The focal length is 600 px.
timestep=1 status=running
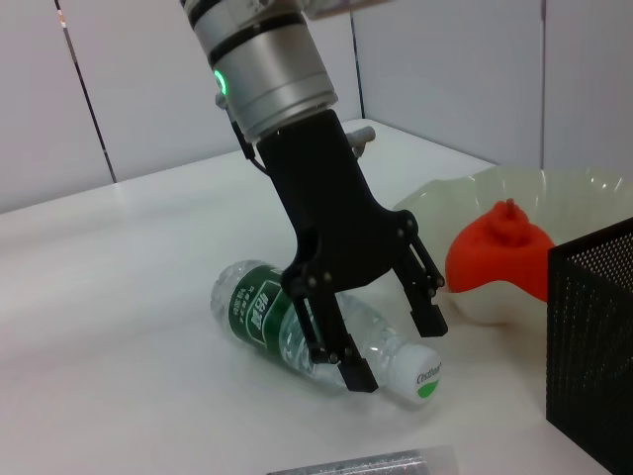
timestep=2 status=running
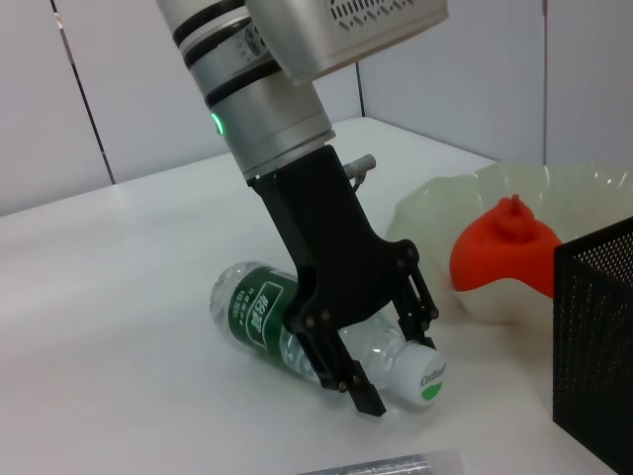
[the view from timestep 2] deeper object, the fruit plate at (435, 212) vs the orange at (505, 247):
fruit plate
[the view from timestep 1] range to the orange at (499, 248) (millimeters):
423
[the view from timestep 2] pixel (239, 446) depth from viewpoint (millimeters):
356
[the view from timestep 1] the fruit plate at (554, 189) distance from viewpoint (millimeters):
529
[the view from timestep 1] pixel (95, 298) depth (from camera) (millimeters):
554
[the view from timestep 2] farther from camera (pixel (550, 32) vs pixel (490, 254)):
pixel (550, 32)
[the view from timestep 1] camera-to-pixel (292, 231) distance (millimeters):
623
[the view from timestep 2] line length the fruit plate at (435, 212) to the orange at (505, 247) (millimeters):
105
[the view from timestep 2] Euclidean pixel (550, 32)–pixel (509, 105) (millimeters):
97
